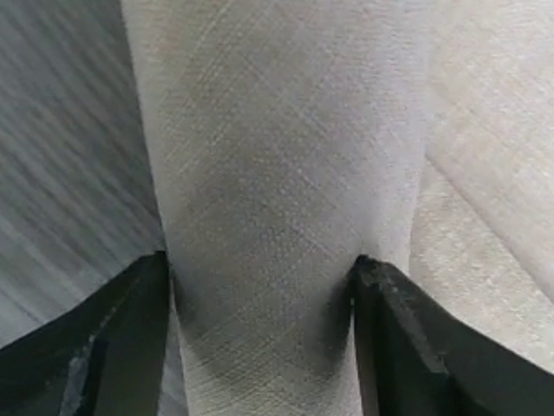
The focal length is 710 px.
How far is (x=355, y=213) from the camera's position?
0.138m

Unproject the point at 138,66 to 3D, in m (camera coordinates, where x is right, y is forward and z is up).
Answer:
(-0.024, 0.126, 0.025)

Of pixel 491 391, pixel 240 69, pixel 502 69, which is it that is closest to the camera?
pixel 491 391

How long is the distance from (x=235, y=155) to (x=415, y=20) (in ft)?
0.138

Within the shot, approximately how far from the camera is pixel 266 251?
0.134m

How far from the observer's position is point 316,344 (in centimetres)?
14.4

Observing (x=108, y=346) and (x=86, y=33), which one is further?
(x=86, y=33)

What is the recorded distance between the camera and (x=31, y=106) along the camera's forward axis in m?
0.138

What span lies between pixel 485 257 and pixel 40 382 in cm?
12.9

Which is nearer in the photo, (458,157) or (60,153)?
(60,153)

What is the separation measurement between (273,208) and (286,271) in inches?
0.54

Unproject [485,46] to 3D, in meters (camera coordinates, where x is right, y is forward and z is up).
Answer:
(0.047, 0.160, 0.037)

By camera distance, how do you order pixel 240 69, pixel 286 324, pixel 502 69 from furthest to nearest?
pixel 502 69 > pixel 286 324 > pixel 240 69

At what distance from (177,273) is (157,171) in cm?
2.1

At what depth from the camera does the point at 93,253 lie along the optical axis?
0.507 feet

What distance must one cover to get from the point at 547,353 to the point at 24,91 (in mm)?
148

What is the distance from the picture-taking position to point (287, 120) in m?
0.125

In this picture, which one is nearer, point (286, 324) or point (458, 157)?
point (286, 324)

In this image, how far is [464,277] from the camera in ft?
0.597

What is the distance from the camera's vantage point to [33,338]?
0.098 m

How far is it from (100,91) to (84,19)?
1.4cm

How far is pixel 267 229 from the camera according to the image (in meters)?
0.132

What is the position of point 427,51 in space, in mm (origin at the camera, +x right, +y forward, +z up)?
(30, 140, 31)
